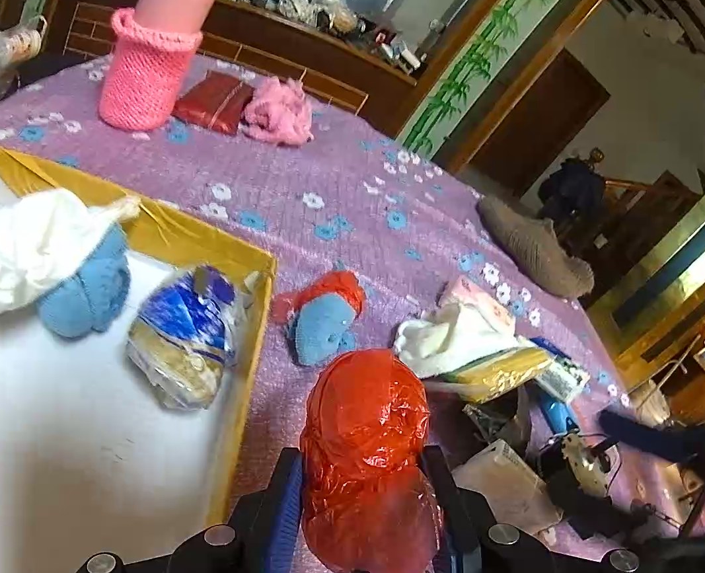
| spatial distance the pink-sleeved bottle at 157,68 to pixel 614,309 | 2.669 meters |
| which farther the blue-gold bag at 187,332 or the brown hat at 534,246 | the brown hat |
| viewer distance to the yellow-rimmed white box at 250,326 | 0.198 meters |
